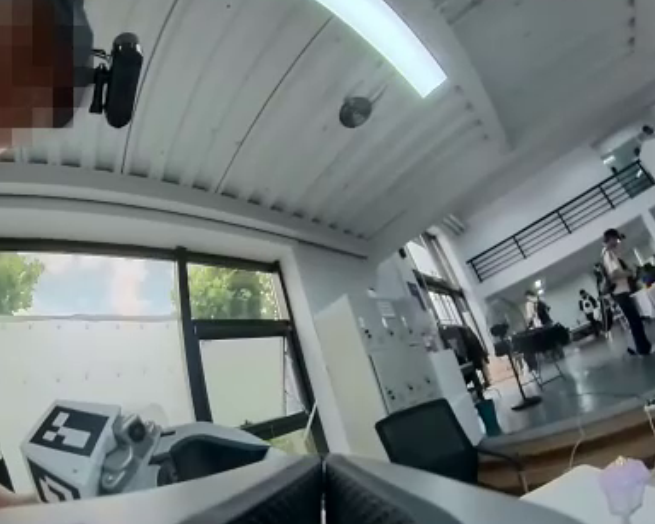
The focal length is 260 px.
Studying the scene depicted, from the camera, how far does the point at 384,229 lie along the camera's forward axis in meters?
3.173

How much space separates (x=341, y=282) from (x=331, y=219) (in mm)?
698

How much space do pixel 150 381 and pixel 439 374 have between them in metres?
2.310

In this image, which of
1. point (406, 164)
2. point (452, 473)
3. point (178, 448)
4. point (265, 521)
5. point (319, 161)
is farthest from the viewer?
point (406, 164)

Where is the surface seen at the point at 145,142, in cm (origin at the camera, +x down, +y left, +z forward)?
(-84.0, 116.2, 148.2)

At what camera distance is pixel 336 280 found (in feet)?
8.614

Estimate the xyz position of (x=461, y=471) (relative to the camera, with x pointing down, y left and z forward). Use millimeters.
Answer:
(1055, -726, 960)

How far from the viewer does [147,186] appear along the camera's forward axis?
64.53 inches

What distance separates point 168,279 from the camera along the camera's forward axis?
183.1cm

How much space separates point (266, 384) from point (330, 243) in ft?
5.227

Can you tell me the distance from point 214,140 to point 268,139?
0.376m

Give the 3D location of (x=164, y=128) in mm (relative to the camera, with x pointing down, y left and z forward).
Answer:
(-897, 1014, 1470)

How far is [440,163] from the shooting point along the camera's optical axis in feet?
8.100

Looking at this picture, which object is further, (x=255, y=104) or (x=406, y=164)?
(x=406, y=164)

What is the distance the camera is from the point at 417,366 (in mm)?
1907

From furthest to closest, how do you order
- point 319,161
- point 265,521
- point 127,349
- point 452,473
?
point 319,161 > point 127,349 > point 452,473 > point 265,521

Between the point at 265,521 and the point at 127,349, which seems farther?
the point at 127,349

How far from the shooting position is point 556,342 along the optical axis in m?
2.596

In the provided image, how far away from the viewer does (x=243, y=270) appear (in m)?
2.359

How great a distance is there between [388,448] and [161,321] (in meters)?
1.713

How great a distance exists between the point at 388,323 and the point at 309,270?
0.890 metres

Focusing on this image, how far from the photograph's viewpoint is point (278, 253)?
2481mm

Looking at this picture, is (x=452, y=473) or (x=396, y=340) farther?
(x=396, y=340)
